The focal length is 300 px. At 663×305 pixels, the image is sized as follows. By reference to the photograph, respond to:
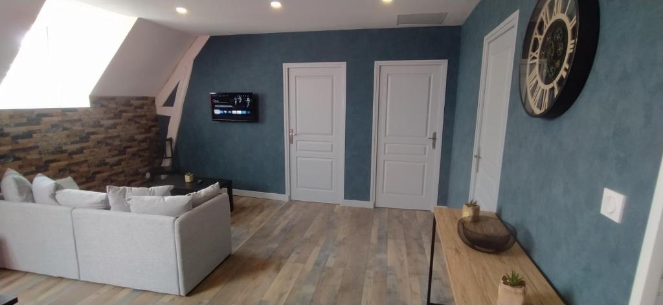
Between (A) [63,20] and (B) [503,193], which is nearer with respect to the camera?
(B) [503,193]

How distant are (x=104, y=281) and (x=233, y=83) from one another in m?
2.94

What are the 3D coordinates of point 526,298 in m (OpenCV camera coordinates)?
(0.83, 0.62, 1.27)

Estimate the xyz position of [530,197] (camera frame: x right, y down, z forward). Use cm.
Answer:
(107, 24, 162)

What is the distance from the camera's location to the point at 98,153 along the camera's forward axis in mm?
4070

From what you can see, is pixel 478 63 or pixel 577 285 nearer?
pixel 577 285

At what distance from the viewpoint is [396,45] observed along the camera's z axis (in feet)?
12.7

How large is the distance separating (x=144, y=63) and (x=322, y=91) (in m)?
2.46

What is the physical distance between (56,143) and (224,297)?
298cm

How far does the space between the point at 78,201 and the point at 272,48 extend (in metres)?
2.88

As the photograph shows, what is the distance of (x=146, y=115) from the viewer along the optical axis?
4730mm

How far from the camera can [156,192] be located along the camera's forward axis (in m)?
2.54

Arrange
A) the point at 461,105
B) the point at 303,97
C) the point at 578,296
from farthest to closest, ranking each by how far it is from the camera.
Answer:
the point at 303,97, the point at 461,105, the point at 578,296

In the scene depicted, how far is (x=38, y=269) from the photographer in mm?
2570

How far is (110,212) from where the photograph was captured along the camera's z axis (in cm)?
232

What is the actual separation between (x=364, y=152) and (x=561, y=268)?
3.00 m

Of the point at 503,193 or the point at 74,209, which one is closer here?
the point at 503,193

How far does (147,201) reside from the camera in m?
2.32

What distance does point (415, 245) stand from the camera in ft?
10.6

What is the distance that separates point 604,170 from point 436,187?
3104 mm

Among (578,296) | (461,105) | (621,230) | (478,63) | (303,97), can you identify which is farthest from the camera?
(303,97)

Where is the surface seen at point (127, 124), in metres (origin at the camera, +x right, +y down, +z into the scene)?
(-3.02, -0.42, 4.43)

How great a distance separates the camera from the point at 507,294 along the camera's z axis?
1167mm
